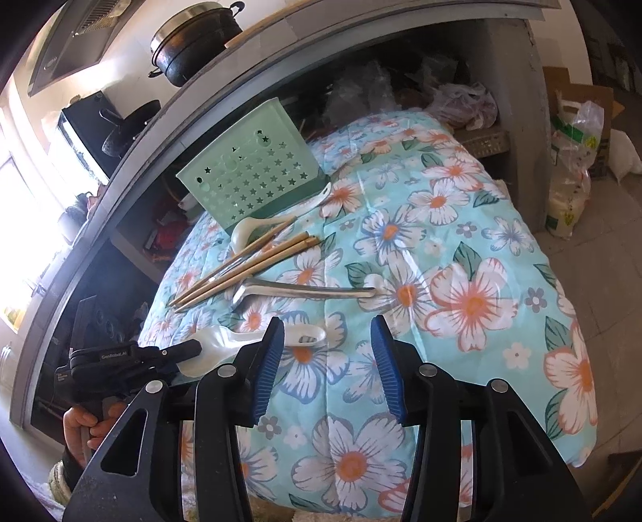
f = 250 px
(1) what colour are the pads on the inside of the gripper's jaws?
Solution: the pads are blue.
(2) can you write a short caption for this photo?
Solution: a gripper reaches towards utensils and a basket laid out on a flowery cloth in a kitchen.
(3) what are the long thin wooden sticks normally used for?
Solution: they look like chopsticks, which are used for picking up food.
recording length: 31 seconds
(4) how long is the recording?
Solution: 31 seconds
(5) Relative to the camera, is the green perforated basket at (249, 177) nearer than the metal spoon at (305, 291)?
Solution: Nope
